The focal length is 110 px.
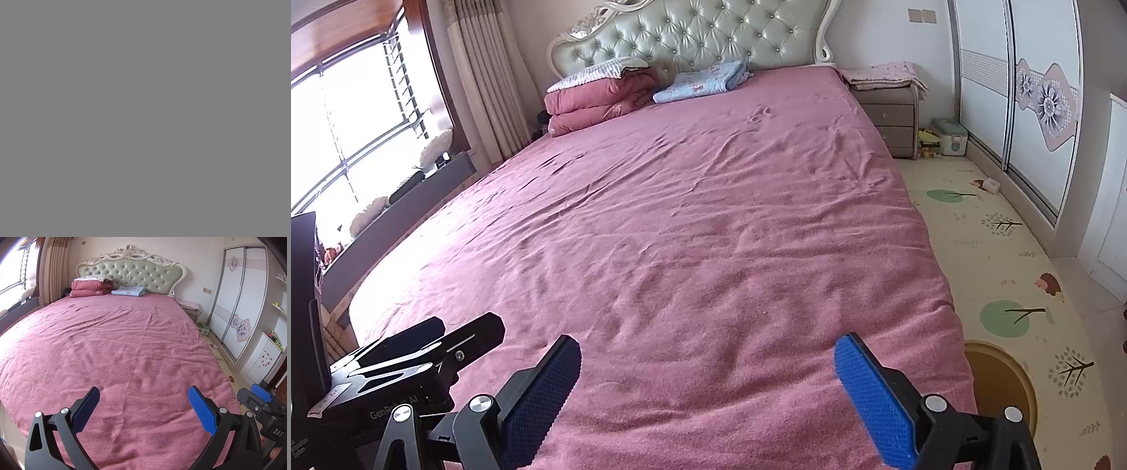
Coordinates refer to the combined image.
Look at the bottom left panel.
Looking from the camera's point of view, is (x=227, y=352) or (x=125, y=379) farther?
(x=227, y=352)

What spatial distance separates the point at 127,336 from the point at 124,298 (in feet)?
3.309

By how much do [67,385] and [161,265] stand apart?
207.5cm

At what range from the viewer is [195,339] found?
22.04 inches

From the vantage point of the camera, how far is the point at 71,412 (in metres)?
0.064

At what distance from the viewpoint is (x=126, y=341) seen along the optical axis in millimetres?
443

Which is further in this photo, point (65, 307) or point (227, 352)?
point (227, 352)

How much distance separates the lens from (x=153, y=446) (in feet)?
0.519

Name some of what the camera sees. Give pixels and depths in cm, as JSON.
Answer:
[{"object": "tufted headboard", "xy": [129, 270], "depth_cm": 150.0}, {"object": "pink cover", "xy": [125, 344], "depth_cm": 42.3}, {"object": "blue folded cloth", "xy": [128, 290], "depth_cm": 149.0}]

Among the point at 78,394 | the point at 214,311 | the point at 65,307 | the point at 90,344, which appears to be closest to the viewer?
the point at 78,394

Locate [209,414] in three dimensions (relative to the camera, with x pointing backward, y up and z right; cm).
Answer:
(-6.5, -4.5, 5.0)

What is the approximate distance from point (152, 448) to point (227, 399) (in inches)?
10.78

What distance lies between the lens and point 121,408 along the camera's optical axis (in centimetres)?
22.3

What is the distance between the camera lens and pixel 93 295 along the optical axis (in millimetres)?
1346

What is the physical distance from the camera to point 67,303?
39.21 inches

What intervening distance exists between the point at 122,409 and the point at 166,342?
1.146 ft

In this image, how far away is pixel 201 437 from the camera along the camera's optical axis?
6.53 inches

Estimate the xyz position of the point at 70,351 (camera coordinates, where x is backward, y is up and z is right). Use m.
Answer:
(-0.350, 0.021, -0.277)
